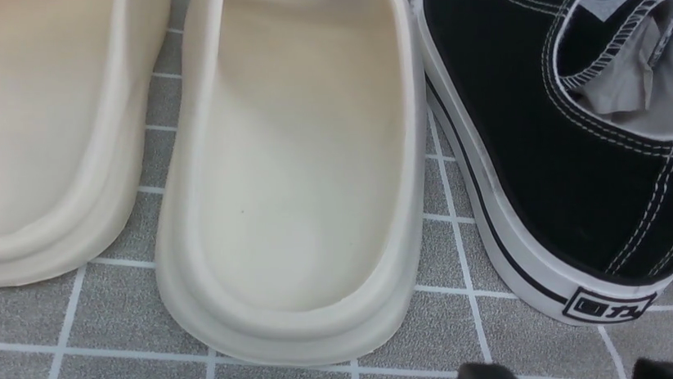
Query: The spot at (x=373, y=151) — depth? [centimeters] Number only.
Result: 31.7
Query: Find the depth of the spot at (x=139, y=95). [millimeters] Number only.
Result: 320
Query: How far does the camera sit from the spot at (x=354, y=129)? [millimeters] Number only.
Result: 330
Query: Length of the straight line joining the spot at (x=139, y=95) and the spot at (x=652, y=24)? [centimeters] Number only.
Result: 21.2
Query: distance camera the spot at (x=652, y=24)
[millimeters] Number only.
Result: 309
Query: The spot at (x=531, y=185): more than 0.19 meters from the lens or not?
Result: Yes.
